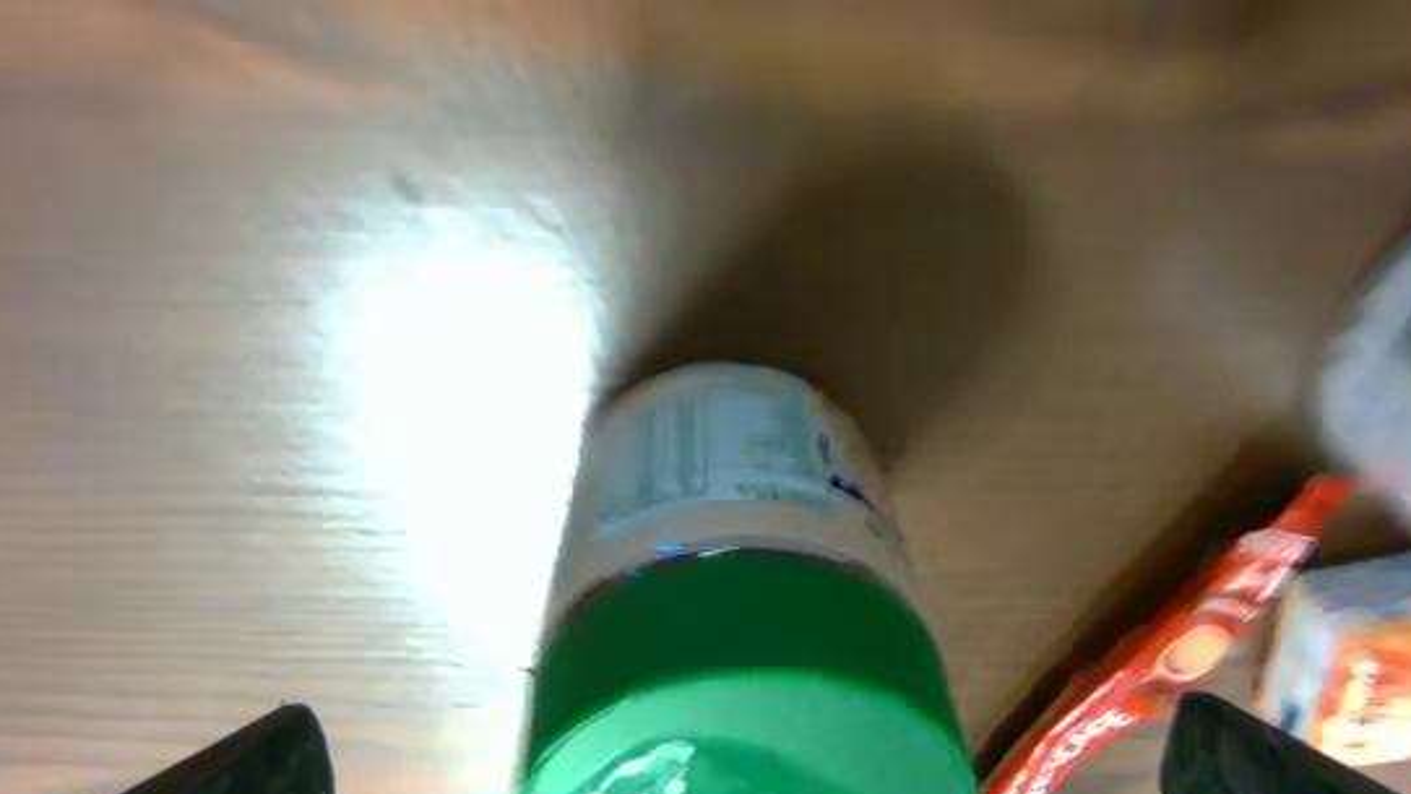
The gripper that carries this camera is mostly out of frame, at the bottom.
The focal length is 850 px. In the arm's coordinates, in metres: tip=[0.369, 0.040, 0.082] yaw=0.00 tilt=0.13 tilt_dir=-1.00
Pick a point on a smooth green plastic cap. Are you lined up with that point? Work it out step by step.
Smooth green plastic cap: pixel (740, 756)
Where the gripper would land: (726, 732)
Error right in the image ≈ 0.002 m
Error up in the image ≈ -0.003 m
Image right, in the arm's axes = (cos(yaw), sin(yaw)) = (cos(0.00), sin(0.00)) = (1.000, 0.000)
Image up, in the arm's axes = (-sin(yaw), cos(yaw)) = (0.000, 1.000)
Move = error right × image right + error up × image up = 0.002 × (1.000, 0.000) + (-0.003) × (0.000, 1.000) = (0.002, -0.003) m
Goal = tip + move = (0.369, 0.040) + (0.002, -0.003) = (0.371, 0.037) m
Distance to move = √(0.002² + (-0.003)²) = 0.004 m
Lined up (within 0.02 m)? 0.004 < 0.02, so yes
